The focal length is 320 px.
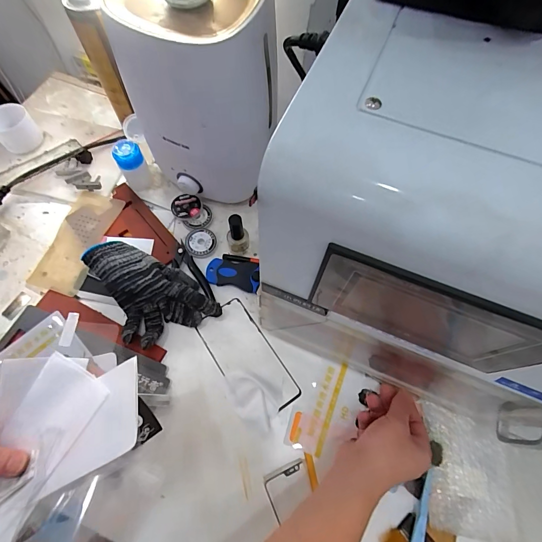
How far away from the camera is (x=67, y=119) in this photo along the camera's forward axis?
1.973ft

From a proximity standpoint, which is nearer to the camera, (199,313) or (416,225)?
(416,225)

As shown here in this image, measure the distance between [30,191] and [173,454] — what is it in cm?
47.0

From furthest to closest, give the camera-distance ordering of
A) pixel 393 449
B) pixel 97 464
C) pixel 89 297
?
pixel 89 297
pixel 393 449
pixel 97 464

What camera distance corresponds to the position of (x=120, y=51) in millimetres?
365

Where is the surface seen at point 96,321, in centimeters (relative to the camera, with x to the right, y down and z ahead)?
(-23.9, 6.9, 44.2)

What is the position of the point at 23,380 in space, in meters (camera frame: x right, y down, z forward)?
(-0.246, 0.109, 0.322)

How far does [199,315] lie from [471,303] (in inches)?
13.32

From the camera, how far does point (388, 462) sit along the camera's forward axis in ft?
0.998

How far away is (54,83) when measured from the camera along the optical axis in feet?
2.082

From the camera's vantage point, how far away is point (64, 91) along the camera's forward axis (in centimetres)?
62.6

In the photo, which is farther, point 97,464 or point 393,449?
point 393,449

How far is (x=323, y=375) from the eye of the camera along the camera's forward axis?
0.426 m

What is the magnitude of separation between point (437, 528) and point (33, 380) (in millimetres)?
451

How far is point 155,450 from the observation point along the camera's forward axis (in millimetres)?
386

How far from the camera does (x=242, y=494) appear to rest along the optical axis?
1.221ft

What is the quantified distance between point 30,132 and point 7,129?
1.42 inches

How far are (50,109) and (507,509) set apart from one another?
0.908 metres

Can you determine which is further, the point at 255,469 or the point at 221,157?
the point at 221,157

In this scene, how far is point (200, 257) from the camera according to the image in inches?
19.30

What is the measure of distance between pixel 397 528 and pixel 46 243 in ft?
1.968

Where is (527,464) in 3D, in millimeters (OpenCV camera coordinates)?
(293, 221, 370)

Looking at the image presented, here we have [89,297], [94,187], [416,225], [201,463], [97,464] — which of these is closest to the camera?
[416,225]
